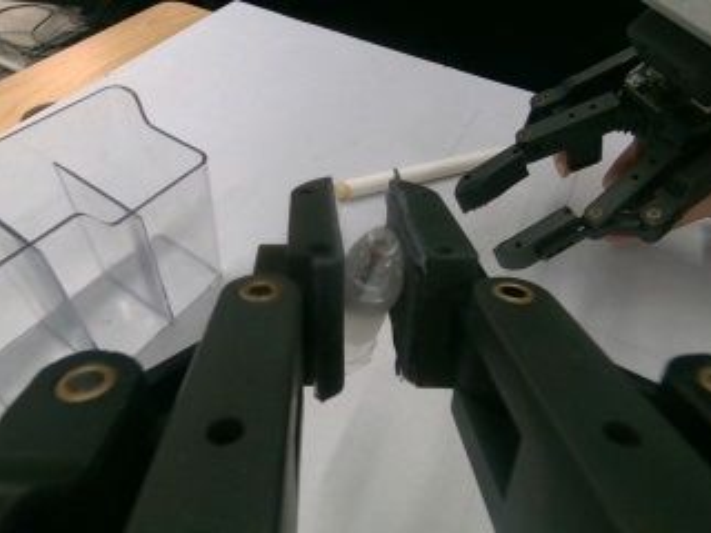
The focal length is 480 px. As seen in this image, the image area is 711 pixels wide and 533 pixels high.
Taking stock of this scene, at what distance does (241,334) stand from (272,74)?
414 millimetres

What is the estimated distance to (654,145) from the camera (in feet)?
0.747

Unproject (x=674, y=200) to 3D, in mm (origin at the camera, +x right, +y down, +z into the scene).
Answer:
(138, -28, 216)

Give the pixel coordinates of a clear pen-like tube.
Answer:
(372,267)

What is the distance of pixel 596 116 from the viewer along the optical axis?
24.5 centimetres

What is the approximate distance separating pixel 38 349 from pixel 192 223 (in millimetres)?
86

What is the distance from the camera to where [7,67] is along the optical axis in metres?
1.451

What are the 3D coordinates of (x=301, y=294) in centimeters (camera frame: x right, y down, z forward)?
(-0.9, 0.5, 8.1)

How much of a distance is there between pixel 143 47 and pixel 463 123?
0.333m

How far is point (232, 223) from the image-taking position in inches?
12.19

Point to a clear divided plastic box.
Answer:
(43,223)

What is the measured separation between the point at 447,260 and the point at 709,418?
1.70 inches

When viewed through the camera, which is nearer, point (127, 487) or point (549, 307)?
point (127, 487)

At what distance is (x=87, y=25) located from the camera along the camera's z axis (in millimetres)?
1639

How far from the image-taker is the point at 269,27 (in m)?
0.494

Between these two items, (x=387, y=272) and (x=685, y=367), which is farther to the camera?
(x=387, y=272)

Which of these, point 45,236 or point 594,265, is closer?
point 45,236

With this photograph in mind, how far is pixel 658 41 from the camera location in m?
0.205

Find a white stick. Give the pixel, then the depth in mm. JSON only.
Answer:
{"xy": [423, 169], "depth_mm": 351}

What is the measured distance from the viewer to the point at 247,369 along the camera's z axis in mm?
63
